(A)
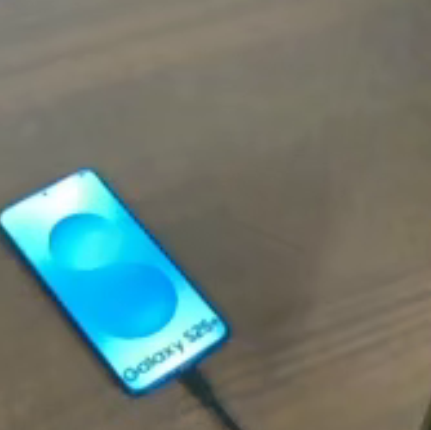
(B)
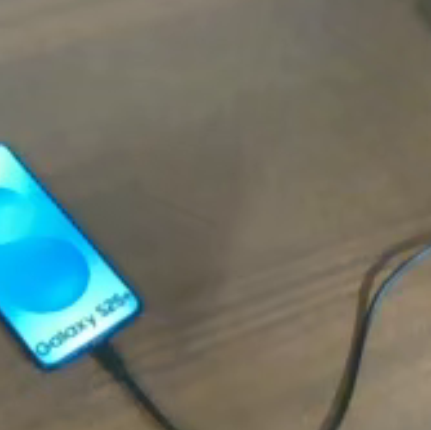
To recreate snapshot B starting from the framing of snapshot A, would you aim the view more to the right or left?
right
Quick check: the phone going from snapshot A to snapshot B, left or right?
left
